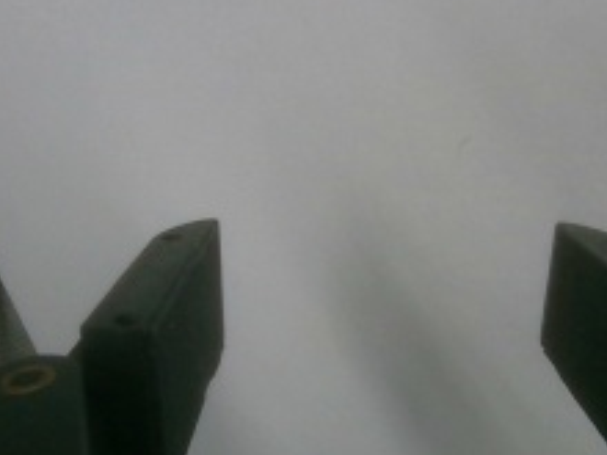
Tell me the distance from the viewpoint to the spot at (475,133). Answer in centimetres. approximately 16.4 centimeters
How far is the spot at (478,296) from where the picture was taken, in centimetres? approximately 15.4 centimeters
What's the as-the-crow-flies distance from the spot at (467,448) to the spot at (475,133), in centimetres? approximately 8.3 centimeters
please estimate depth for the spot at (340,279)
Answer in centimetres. approximately 15.8 centimeters
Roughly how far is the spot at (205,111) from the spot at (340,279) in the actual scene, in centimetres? approximately 6.1 centimeters
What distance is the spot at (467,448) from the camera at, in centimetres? approximately 14.7 centimeters
